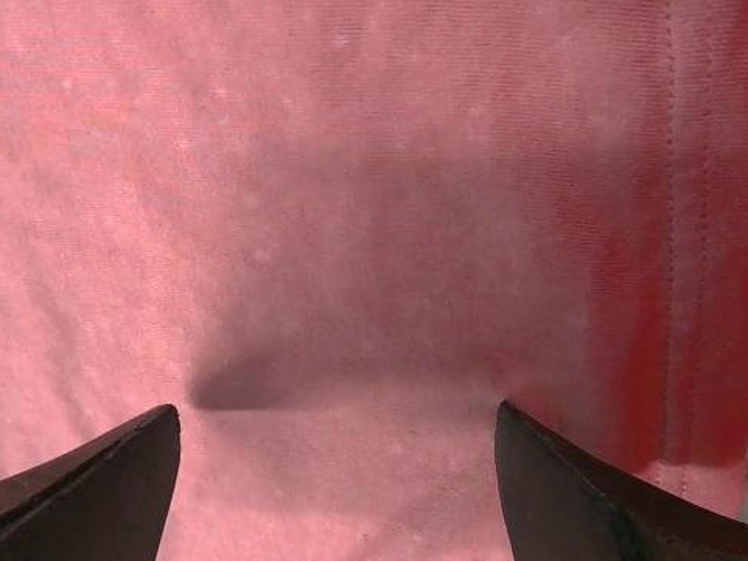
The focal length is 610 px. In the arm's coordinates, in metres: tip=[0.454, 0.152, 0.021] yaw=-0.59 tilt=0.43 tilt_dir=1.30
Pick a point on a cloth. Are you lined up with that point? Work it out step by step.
Cloth: pixel (324, 215)
Spot straight below the gripper: (338, 408)
Offset right in the picture ≈ -0.002 m
Offset up in the picture ≈ 0.049 m
Picture right, in the arm's axes = (cos(yaw), sin(yaw)) = (cos(-0.59), sin(-0.59)) = (0.831, -0.556)
Picture up, in the arm's axes = (-sin(yaw), cos(yaw)) = (0.556, 0.831)
Move = offset right × picture right + offset up × picture up = -0.002 × (0.831, -0.556) + 0.049 × (0.556, 0.831) = (0.026, 0.042) m
Target = tip + move = (0.454, 0.152) + (0.026, 0.042) = (0.480, 0.194) m
Distance to move = √(0.026² + 0.042²) = 0.049 m
Lined up (within 0.02 m)? 0.049 ≥ 0.02, so no
